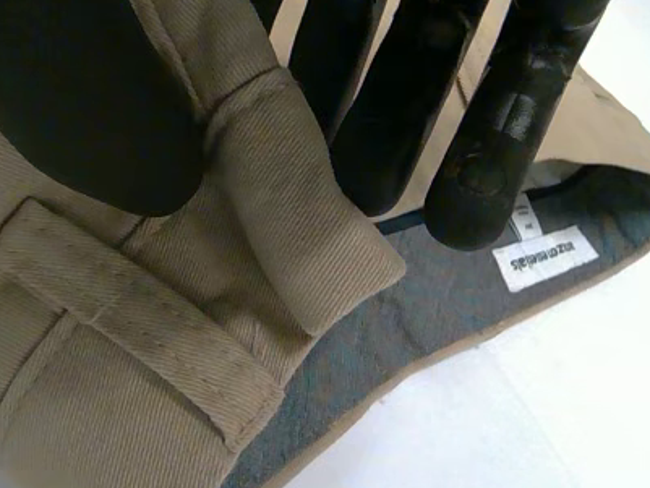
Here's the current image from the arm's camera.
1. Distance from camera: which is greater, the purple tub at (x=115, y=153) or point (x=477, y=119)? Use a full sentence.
I can't find the purple tub in this picture.
2. What's the distance from my viewpoint to point (x=495, y=443), in inches? Use a full sentence.
In camera coordinates, point (x=495, y=443) has a depth of 8.1 inches.
3. Compute the depth of point (x=420, y=354) in camera coordinates. (in inches) Use a full sentence.
The camera is separated from point (x=420, y=354) by 7.9 inches.
